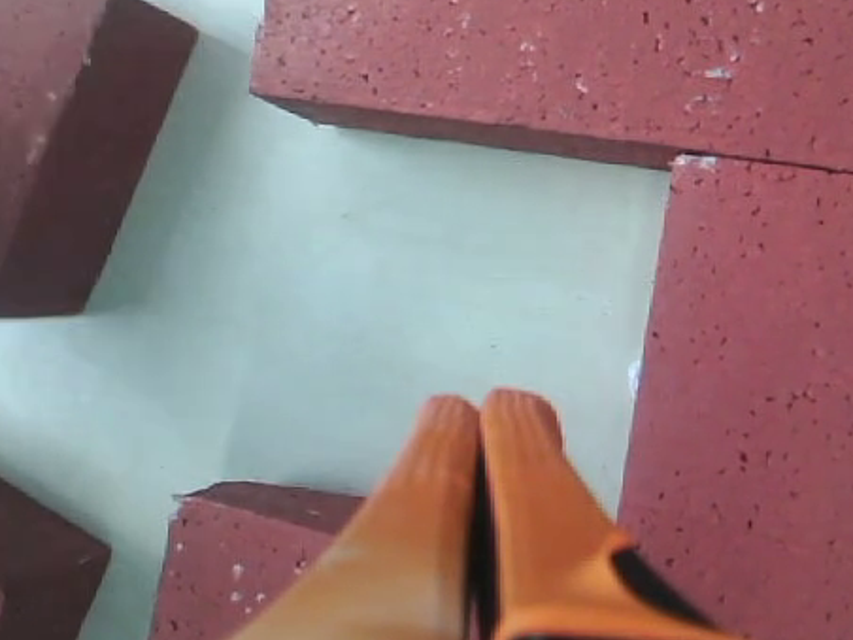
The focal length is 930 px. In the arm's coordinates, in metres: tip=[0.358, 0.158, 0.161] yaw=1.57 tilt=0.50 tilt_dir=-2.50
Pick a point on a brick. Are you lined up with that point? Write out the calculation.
Brick: at (31, 74)
Spot straight below the gripper: (629, 359)
Gap right in the image ≈ -0.192 m
Gap up in the image ≈ 0.081 m
Image right, in the arm's axes = (cos(yaw), sin(yaw)) = (cos(1.57), sin(1.57)) = (0.001, 1.000)
Image up, in the arm's axes = (-sin(yaw), cos(yaw)) = (-1.000, 0.001)
Move = gap right × image right + gap up × image up = -0.192 × (0.001, 1.000) + 0.081 × (-1.000, 0.001) = (-0.081, -0.192) m
New position = tip + move = (0.358, 0.158) + (-0.081, -0.192) = (0.277, -0.034) m
Distance to move = √((-0.081)² + (-0.192)²) = 0.208 m
Lined up (within 0.02 m)? 0.208 ≥ 0.02, so no
